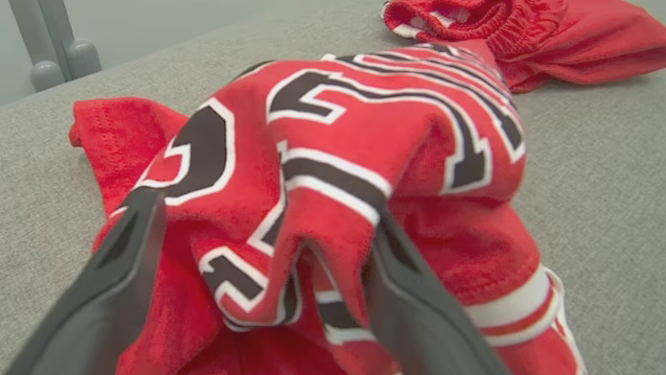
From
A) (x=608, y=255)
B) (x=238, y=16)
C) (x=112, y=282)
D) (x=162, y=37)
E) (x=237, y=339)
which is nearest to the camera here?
(x=112, y=282)

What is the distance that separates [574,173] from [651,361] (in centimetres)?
10.3

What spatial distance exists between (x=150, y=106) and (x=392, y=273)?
169 mm

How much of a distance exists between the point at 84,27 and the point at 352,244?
2.028 feet

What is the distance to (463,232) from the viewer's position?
12.0 cm

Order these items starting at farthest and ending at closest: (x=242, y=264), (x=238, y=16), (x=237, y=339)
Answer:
1. (x=238, y=16)
2. (x=237, y=339)
3. (x=242, y=264)

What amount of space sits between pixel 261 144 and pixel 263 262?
0.028 metres

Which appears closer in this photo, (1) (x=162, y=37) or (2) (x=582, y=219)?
(2) (x=582, y=219)

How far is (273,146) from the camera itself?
103mm

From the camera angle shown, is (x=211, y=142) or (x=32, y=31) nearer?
(x=211, y=142)

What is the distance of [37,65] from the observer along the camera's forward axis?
1.715 ft

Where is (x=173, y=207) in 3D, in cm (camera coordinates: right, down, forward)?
(-3.8, 0.5, 10.7)

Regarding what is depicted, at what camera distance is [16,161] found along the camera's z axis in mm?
233

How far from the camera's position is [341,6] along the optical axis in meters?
0.422

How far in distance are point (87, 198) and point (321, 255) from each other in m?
0.180

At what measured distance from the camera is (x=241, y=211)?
10.3cm

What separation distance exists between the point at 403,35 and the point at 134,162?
22.5 centimetres

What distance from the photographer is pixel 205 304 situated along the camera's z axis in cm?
11.5

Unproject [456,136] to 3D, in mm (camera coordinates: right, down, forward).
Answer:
(24, -10, 97)

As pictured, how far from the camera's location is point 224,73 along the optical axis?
318 millimetres

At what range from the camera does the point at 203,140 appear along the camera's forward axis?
0.118m

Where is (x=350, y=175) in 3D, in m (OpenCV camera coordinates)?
(0.003, -0.002, 0.083)

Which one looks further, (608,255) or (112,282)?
(608,255)
